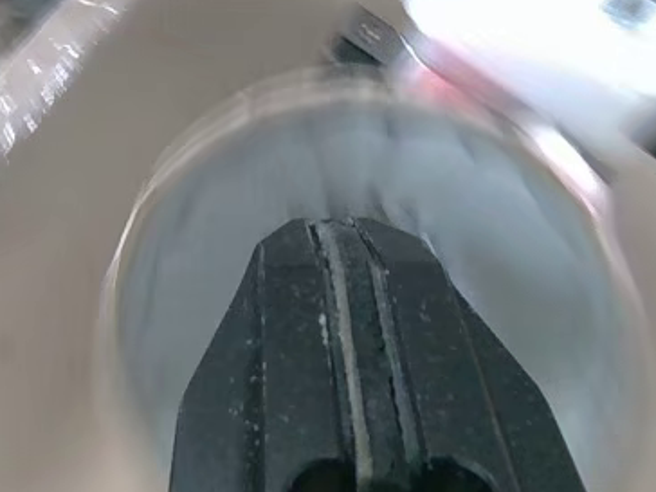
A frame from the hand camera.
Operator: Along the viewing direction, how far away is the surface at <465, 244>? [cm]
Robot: around 11 cm
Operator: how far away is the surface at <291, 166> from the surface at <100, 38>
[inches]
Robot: around 8 in
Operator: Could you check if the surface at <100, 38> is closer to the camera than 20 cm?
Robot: nope
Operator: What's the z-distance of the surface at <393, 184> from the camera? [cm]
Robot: around 11 cm
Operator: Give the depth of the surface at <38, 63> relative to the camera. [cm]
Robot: around 26 cm
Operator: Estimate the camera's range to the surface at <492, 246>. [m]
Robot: around 0.11 m
